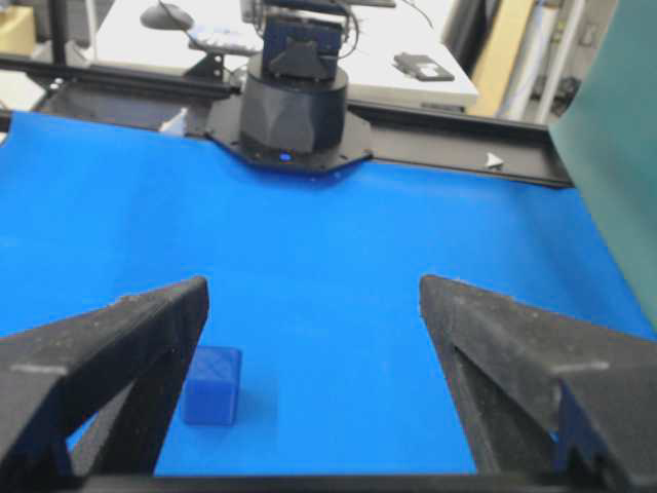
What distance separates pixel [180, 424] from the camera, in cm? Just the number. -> 46.6
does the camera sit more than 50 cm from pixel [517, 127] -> yes
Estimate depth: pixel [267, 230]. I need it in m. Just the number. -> 0.665
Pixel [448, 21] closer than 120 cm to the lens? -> no
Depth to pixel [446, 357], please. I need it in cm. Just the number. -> 14.0
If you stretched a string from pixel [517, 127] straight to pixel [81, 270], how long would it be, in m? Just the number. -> 0.618
